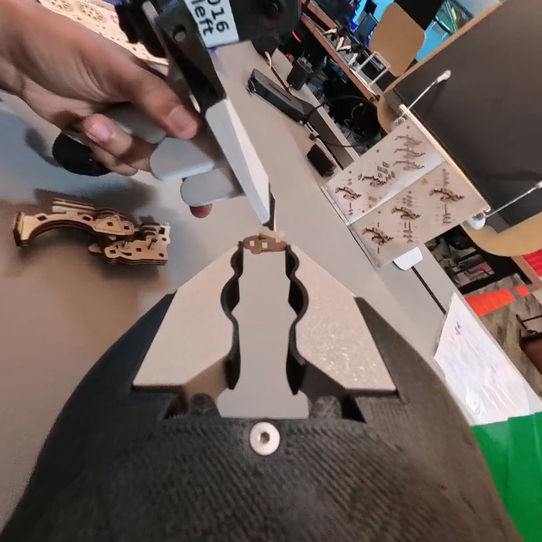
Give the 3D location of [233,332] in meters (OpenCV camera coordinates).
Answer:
(-0.012, 0.020, 0.078)

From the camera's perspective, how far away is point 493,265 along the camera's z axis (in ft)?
4.892

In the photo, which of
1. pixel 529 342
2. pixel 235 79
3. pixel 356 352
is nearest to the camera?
pixel 356 352

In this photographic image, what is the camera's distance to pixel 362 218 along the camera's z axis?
420 millimetres

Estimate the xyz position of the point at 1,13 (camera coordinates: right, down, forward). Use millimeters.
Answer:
(-146, -139, 129)

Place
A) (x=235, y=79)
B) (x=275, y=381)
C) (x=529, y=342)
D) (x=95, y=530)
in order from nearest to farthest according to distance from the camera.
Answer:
(x=95, y=530) < (x=275, y=381) < (x=235, y=79) < (x=529, y=342)

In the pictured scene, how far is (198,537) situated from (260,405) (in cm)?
16.2

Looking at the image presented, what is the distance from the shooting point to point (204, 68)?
0.401 ft

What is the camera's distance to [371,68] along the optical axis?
1.694m

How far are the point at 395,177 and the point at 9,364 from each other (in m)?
0.472

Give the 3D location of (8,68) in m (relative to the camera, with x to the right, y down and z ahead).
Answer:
(-0.159, -0.122, 0.144)

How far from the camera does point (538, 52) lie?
348 millimetres

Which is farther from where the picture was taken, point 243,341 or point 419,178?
point 419,178

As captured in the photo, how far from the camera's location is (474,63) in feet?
1.224

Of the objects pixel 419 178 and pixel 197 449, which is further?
pixel 419 178

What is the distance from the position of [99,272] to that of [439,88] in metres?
0.525

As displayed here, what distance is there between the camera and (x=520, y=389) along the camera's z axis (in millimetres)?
505

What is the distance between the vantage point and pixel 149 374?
6.5 cm

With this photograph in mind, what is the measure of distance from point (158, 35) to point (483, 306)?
3.389 m

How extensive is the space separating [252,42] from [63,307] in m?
0.816

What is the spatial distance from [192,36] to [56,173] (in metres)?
0.148

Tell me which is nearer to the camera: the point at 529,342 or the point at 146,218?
the point at 146,218

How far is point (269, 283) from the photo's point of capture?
0.257 metres
